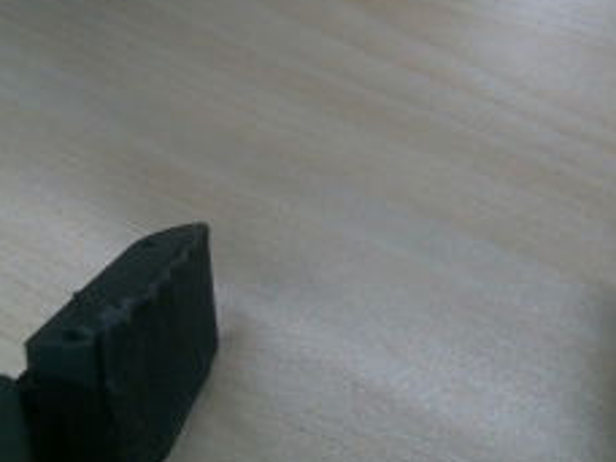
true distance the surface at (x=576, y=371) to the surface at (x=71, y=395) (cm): 7.8
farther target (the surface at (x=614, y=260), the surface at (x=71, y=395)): surface at (x=614, y=260)
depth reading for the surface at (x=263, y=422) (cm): 9.9
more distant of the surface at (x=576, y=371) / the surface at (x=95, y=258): surface at (x=95, y=258)
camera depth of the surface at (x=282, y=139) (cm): 12.6
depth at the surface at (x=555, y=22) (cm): 13.4
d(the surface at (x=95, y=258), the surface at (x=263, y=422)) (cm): 4.6
